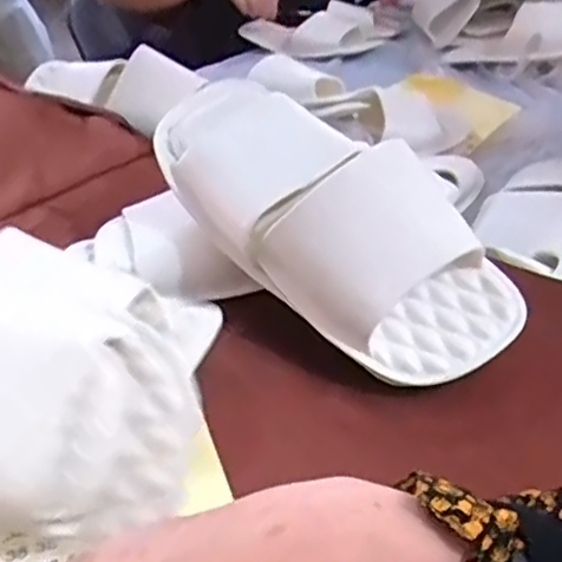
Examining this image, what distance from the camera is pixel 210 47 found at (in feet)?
5.12

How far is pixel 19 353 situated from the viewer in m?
0.33

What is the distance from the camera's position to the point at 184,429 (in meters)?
0.35

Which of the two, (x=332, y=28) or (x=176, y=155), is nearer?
(x=176, y=155)

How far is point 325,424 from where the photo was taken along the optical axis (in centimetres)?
42.0

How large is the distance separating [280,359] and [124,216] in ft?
0.61

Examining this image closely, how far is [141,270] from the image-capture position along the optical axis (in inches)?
20.94

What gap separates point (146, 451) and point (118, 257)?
9.16 inches

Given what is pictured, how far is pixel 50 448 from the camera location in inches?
13.05

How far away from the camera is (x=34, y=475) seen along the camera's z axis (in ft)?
1.09

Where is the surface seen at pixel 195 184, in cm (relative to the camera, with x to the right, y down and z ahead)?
(-5.9, -6.7, 53.2)

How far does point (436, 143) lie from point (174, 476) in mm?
720

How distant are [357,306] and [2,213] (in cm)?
37.2

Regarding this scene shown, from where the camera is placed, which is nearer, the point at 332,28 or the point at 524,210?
the point at 524,210

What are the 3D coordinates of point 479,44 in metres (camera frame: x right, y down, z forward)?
(0.352, -0.418, 1.341)

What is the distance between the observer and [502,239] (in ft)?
2.35

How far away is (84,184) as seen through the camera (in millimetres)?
684

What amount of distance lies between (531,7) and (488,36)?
84 mm

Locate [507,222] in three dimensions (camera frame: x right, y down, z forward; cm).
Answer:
(21.6, -5.6, 71.5)

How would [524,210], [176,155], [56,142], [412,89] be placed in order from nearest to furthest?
[176,155], [524,210], [56,142], [412,89]

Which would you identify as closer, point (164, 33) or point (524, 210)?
point (524, 210)

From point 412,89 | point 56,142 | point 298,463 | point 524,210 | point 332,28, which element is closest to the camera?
point 298,463

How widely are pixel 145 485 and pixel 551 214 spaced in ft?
1.67
